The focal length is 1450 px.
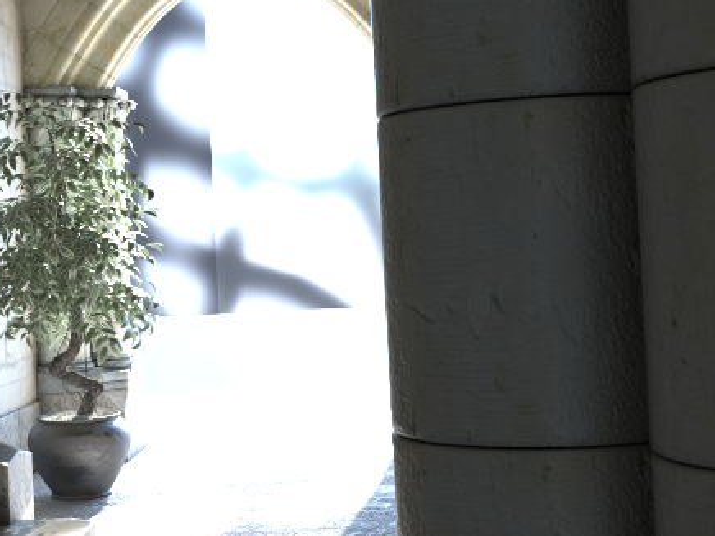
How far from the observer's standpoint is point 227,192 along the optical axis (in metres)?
8.52

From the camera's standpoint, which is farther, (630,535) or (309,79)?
(309,79)

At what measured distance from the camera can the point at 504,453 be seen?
38.2 inches

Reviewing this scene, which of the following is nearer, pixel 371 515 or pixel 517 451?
pixel 517 451

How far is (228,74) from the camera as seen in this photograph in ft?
27.9

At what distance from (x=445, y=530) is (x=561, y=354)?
0.15 metres

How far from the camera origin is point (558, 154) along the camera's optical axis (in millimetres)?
953

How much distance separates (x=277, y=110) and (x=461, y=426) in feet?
25.0

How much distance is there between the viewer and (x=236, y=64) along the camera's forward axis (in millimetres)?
8504

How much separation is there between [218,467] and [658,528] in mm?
5553

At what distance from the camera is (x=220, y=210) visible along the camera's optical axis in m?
8.53

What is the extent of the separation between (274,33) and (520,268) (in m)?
7.68

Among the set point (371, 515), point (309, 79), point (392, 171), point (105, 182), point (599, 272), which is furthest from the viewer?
point (309, 79)

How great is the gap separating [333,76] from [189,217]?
457 centimetres

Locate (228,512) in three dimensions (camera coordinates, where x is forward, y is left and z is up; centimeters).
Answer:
(530, 47, -88)

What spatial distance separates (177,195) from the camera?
28.0 ft

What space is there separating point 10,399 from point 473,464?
549 centimetres

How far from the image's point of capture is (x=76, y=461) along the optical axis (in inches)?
222

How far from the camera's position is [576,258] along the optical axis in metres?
0.95

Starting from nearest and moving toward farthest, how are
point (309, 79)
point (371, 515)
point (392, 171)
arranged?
point (392, 171)
point (371, 515)
point (309, 79)

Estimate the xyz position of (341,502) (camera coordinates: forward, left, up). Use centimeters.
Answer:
(539, 6, -86)

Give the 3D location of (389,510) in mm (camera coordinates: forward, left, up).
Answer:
(5190, -113, -858)
